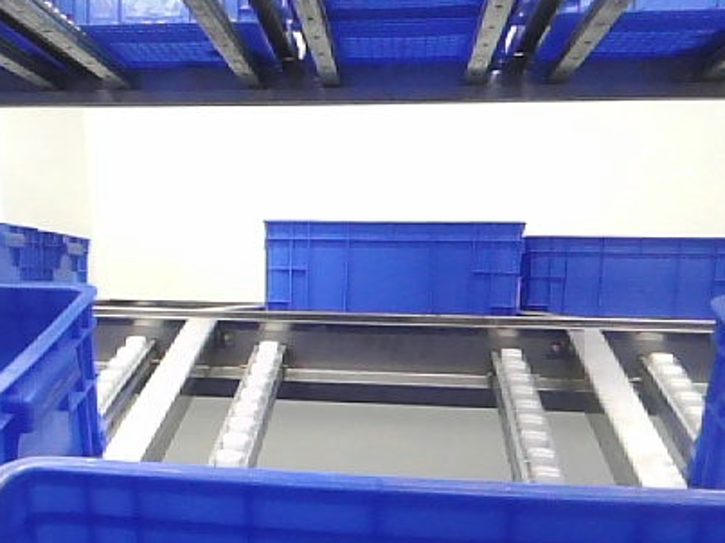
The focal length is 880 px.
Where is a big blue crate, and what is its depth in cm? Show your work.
Position in the image: (322, 267)
Edges: (266, 266), (518, 268)
Apparent size = sqrt((518 - 266)^2 + (268 - 266)^2) = 252 px
Real size ≈ 42.3 cm
Depth = focal length * real size / apparent size = 880 * 42.3 / 252 = 147.7 cm
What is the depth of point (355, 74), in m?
2.06
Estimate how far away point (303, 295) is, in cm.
153.1
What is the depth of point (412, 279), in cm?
150.6
